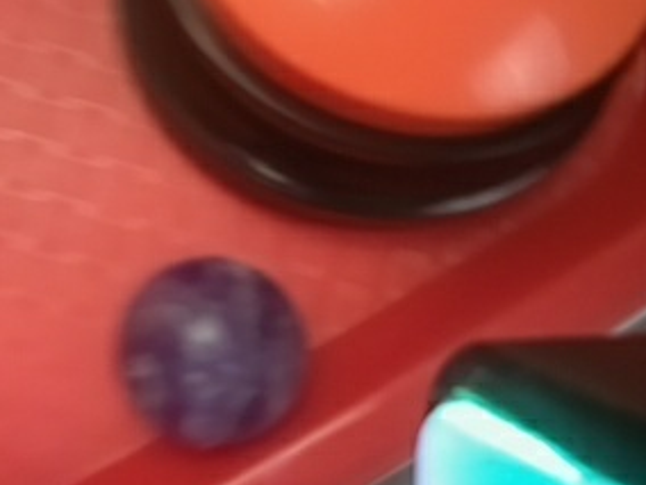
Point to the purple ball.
(214, 354)
